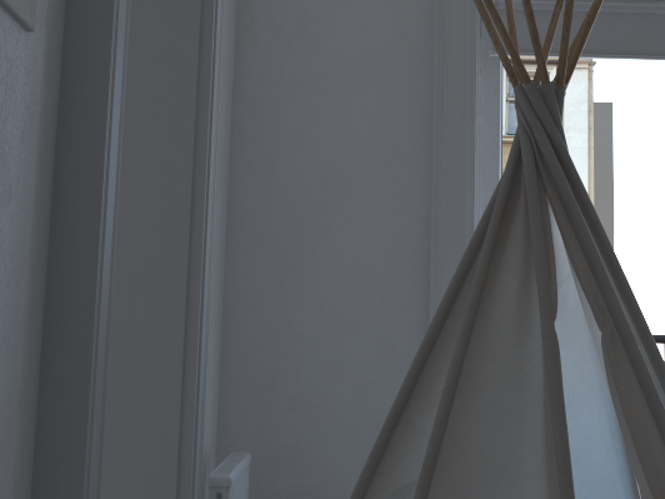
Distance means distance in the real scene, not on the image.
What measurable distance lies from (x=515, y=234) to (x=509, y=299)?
126mm

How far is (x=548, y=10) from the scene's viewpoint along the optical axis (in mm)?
2922

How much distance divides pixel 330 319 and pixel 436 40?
29.4 inches

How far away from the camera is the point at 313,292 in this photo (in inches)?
108

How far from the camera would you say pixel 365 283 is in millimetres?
2758

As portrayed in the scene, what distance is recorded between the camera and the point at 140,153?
196cm

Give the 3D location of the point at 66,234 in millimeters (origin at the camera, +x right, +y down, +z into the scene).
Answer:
(-263, -15, 1099)

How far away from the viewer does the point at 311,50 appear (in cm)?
281

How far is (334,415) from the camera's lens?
107 inches

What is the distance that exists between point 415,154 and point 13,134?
189cm

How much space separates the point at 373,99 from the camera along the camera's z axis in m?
2.79

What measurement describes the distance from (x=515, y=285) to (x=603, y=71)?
3.70ft

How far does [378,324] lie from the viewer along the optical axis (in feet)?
9.01

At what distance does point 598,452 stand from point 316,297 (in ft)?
2.67

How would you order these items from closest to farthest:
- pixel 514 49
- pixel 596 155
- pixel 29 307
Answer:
pixel 29 307 < pixel 514 49 < pixel 596 155

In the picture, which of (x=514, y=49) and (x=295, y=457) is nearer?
(x=514, y=49)

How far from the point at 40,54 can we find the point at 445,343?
123 centimetres

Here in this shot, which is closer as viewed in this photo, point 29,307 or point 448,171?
point 29,307

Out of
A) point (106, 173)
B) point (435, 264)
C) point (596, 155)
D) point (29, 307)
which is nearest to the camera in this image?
point (29, 307)

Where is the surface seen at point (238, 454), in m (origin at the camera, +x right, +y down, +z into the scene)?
(-0.21, 0.45, 2.46)

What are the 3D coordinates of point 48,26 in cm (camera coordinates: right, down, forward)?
(-28, -21, 106)

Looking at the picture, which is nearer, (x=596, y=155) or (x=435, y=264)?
(x=435, y=264)

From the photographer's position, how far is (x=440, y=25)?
2.77 m
